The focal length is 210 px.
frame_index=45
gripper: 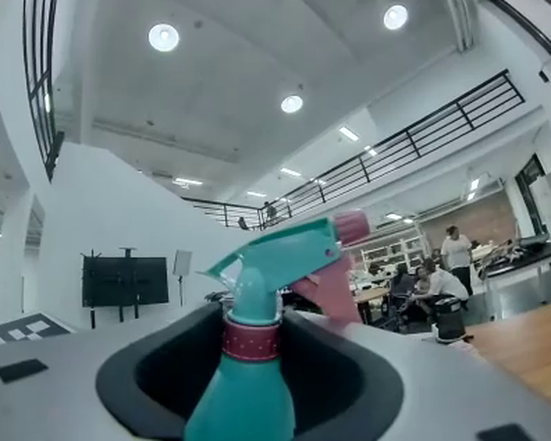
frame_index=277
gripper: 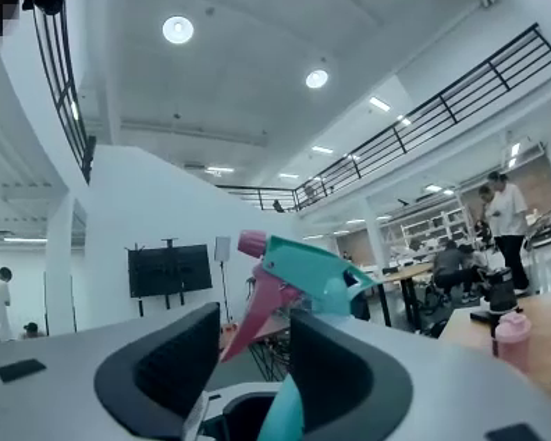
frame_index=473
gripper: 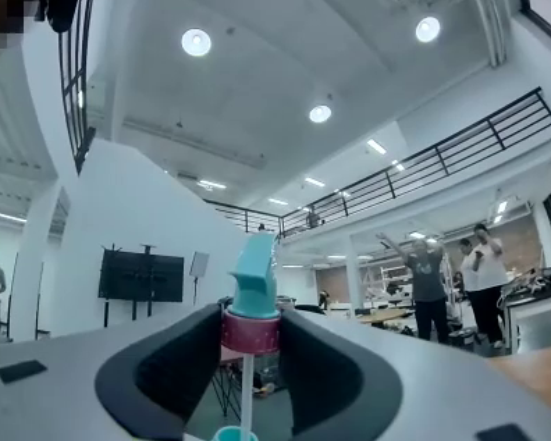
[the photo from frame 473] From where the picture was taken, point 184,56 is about 3.24 metres away.
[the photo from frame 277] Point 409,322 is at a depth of 2.64 metres.
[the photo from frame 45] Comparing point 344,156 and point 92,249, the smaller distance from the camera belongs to point 92,249.
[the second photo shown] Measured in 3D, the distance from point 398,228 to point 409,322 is 2.95 metres.
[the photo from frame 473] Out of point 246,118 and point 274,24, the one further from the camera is point 246,118.
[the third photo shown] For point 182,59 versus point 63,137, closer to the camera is point 63,137.
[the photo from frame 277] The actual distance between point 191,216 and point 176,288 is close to 1.24 metres.
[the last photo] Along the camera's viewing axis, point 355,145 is 5.59 metres out.
